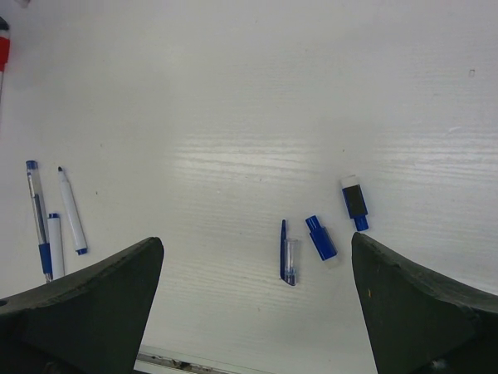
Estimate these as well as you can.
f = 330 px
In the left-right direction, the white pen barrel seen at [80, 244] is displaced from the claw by 17.1 centimeters to the left.
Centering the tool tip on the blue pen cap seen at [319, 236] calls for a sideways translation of 4.4 centimeters to the right.
